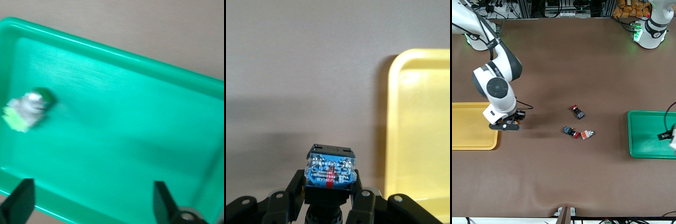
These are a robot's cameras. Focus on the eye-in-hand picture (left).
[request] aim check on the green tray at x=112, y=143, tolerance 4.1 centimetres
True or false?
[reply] True.
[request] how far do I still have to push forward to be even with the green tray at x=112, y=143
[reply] 0.135 metres.
